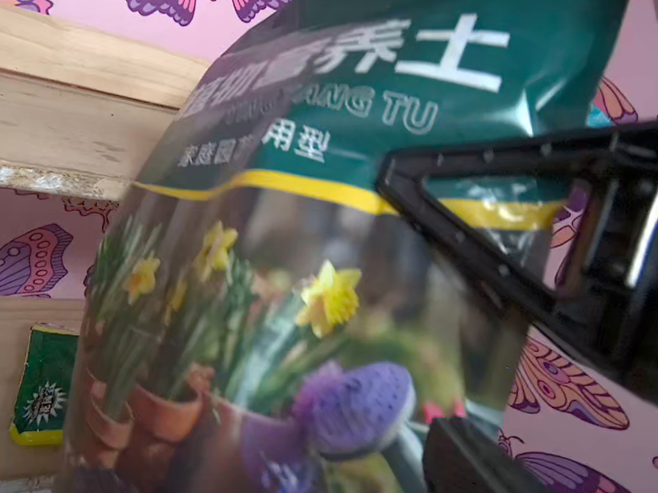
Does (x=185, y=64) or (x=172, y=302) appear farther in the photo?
(x=185, y=64)

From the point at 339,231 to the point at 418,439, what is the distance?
58 millimetres

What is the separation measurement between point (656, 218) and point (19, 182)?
247mm

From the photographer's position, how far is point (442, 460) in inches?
4.16

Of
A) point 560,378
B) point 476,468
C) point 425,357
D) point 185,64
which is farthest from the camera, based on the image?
point 560,378

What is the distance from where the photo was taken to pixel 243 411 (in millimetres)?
150

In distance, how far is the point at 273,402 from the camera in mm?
151

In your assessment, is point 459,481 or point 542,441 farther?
point 542,441

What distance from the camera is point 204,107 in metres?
0.221

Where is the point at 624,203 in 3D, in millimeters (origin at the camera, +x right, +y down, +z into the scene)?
(69, -11, 136)

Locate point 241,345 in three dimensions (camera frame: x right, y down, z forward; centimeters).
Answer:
(-2.9, 2.9, 15.2)

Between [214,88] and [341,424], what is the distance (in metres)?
0.158

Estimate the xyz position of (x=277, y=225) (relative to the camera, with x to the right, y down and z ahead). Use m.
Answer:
(-0.018, -0.007, 0.158)

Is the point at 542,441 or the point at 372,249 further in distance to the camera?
the point at 542,441

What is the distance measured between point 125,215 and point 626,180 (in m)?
0.190

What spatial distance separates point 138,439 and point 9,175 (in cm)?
14.3

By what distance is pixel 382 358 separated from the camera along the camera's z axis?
15.2cm

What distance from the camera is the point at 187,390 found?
0.157 m

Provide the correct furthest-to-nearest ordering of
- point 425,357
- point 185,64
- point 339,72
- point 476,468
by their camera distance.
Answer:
point 185,64 → point 339,72 → point 425,357 → point 476,468

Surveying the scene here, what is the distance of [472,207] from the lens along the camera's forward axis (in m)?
0.154

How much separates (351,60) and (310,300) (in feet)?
0.286

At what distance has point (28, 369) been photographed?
0.358 meters

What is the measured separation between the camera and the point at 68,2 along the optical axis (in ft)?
1.533
